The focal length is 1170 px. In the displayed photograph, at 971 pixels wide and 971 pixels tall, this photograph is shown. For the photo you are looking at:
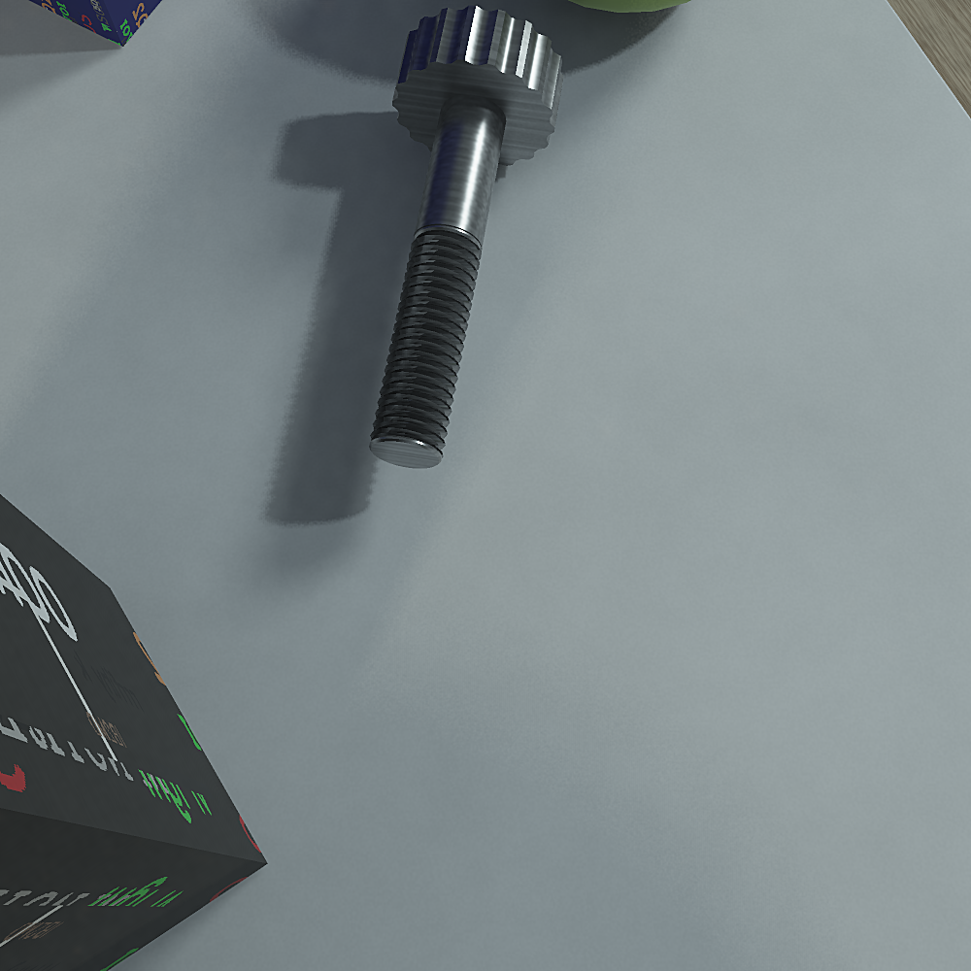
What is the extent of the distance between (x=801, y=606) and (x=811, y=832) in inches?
1.85

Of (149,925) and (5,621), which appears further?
(149,925)

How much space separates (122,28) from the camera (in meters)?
0.299

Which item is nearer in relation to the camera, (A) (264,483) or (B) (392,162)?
(A) (264,483)

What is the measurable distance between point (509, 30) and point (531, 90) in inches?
0.56

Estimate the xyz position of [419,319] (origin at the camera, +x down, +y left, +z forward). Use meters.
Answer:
(-0.035, 0.014, 0.248)

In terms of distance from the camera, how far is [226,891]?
0.234 meters

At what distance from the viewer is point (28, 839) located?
0.119m

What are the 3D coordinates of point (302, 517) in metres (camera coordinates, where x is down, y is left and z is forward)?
(0.007, 0.041, 0.260)

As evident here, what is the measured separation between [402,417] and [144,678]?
0.072 meters

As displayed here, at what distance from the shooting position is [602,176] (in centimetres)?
29.0

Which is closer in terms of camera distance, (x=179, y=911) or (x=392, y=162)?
(x=179, y=911)

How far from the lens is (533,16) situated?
307 mm

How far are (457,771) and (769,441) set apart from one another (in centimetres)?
10.1

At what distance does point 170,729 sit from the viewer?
0.718 feet

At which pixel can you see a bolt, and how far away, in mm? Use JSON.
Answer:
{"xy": [472, 115], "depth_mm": 264}

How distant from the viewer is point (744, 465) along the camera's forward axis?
26.4 centimetres

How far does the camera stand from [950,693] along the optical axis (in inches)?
9.71
